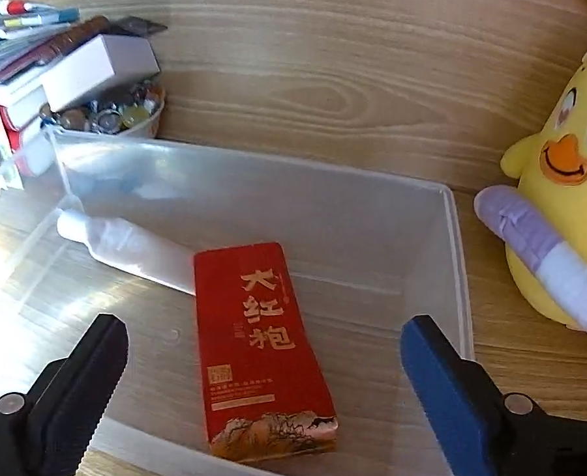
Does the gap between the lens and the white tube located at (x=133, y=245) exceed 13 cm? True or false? true
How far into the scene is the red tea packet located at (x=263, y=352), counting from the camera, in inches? 7.4
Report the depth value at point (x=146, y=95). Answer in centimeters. 29.5
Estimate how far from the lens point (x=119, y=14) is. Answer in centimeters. 28.9
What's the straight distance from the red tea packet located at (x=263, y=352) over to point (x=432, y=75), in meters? 0.229
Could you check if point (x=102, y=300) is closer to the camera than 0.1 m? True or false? false
